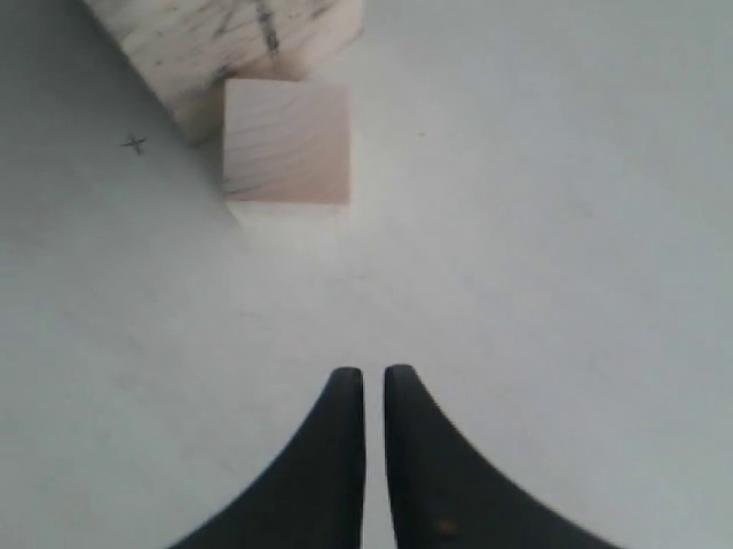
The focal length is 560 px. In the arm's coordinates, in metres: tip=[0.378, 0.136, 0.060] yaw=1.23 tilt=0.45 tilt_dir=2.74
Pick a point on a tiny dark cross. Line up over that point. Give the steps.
Tiny dark cross: at (135, 144)
Where the gripper would land: (356, 366)
Gap right in the image ≈ -0.083 m
Gap up in the image ≈ 0.079 m
Image right, in the arm's axes = (cos(yaw), sin(yaw)) = (cos(1.23), sin(1.23)) = (0.334, 0.942)
Image up, in the arm's axes = (-sin(yaw), cos(yaw)) = (-0.942, 0.334)
Move = gap right * image right + gap up * image up = -0.083 * (0.334, 0.942) + 0.079 * (-0.942, 0.334) = (-0.102, -0.052) m
New position = tip + move = (0.378, 0.136) + (-0.102, -0.052) = (0.276, 0.084) m
Length of the move = sqrt((-0.102)^2 + (-0.052)^2) = 0.114 m
Lined up before moving (within 0.02 m)? 0.114 >= 0.02, so no
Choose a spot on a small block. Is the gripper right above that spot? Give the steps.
Small block: at (288, 140)
Where the gripper would land: (356, 366)
Gap right in the image ≈ -0.024 m
Gap up in the image ≈ 0.071 m
Image right, in the arm's axes = (cos(yaw), sin(yaw)) = (cos(1.23), sin(1.23)) = (0.334, 0.942)
Image up, in the arm's axes = (-sin(yaw), cos(yaw)) = (-0.942, 0.334)
Move = gap right * image right + gap up * image up = -0.024 * (0.334, 0.942) + 0.071 * (-0.942, 0.334) = (-0.075, 0.001) m
New position = tip + move = (0.378, 0.136) + (-0.075, 0.001) = (0.303, 0.137) m
Length of the move = sqrt((-0.075)^2 + 0.001^2) = 0.075 m
Lined up (within 0.02 m)? 0.075 >= 0.02, so no
